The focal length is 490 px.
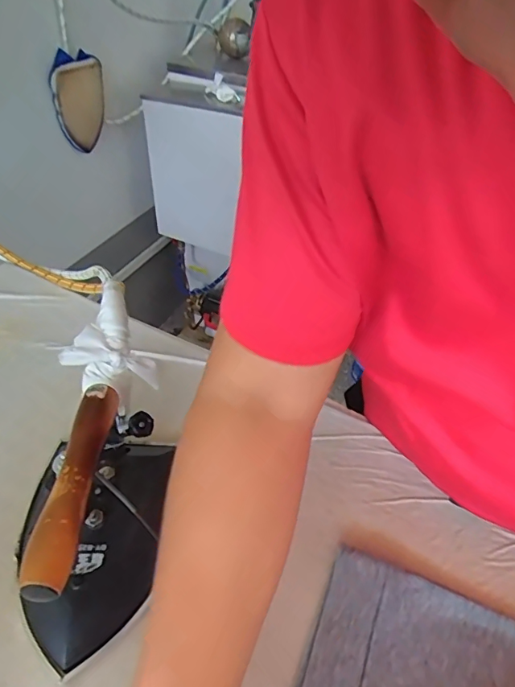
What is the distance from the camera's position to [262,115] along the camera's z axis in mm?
256

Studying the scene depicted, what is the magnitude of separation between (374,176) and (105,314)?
1.019ft

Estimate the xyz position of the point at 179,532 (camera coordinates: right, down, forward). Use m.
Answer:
(-0.045, 0.110, 0.284)

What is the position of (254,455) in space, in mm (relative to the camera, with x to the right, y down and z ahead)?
(-2, 69, 300)

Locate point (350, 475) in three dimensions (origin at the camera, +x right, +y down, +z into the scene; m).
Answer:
(0.093, 0.132, 0.489)

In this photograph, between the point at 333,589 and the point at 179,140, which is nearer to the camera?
the point at 333,589

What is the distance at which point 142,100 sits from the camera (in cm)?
106.6

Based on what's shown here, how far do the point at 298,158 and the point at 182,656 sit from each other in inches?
10.62

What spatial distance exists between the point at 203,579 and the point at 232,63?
1.239 meters

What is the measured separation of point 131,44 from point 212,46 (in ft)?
0.916

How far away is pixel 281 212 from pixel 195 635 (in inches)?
9.35

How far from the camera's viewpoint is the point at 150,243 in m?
1.328

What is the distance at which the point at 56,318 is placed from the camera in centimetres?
61.3

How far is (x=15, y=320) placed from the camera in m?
0.604

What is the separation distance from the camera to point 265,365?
0.318 meters

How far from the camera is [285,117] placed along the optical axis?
244 mm

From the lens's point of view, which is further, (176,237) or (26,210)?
(176,237)

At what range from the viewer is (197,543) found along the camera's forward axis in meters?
0.280

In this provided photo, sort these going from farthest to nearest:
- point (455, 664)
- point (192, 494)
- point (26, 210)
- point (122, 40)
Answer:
point (122, 40), point (26, 210), point (455, 664), point (192, 494)

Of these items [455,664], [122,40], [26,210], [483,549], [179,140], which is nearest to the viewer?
[455,664]

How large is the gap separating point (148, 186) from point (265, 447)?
106.2cm

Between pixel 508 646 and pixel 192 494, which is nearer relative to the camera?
pixel 192 494

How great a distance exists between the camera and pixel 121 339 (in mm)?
466
